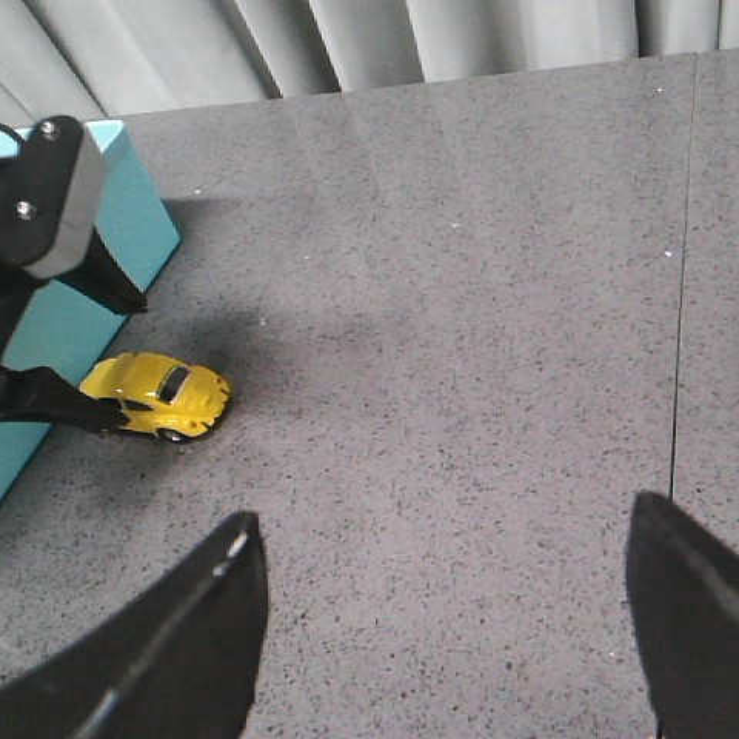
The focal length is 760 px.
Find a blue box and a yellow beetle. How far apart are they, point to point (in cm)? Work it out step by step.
Blue box: at (65, 330), depth ~ 49.5 cm
Yellow beetle: at (171, 399), depth ~ 44.0 cm
Offset in the image plane ~ 9.7 cm
Depth offset = 49.5 - 44.0 = 5.5 cm
Total distance = sqrt(offset in the image plane**2 + depth offset**2) = sqrt(9.7**2 + 5.5**2) = 11.2 cm
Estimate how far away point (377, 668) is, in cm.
33.7
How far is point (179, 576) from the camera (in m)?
0.091
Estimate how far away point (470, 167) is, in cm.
57.4
